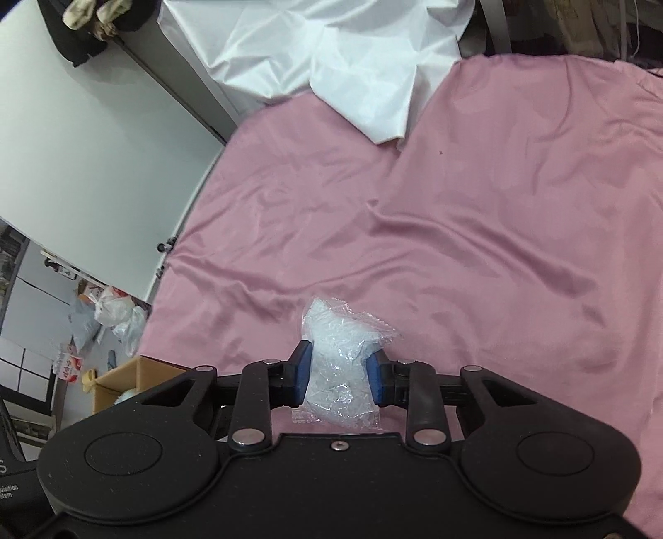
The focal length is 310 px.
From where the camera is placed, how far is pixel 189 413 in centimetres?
6.2

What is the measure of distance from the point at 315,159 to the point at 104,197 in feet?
3.85

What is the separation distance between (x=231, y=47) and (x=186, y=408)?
639 mm

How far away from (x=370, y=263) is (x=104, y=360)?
1.89 metres

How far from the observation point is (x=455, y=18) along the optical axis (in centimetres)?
34.2

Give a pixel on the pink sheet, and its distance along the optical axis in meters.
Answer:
(475, 228), 0.221 meters

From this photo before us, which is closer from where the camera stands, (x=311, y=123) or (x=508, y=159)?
(x=508, y=159)

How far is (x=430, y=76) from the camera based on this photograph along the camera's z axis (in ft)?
1.00

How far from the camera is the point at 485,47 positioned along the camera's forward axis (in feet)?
1.21

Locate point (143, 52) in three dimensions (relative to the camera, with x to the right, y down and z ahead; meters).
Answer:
(-0.878, -0.987, 0.905)

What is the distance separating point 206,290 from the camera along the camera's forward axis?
358 millimetres

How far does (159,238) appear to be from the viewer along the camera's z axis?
1268mm

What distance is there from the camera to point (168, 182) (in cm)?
126.4

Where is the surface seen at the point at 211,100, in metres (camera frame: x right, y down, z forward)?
(-0.593, -0.799, 1.184)

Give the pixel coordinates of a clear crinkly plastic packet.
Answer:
(342, 364)

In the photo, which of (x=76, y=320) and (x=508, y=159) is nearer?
(x=508, y=159)

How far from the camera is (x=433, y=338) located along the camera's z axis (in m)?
0.20

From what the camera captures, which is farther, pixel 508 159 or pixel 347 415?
pixel 508 159

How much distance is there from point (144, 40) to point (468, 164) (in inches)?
56.56
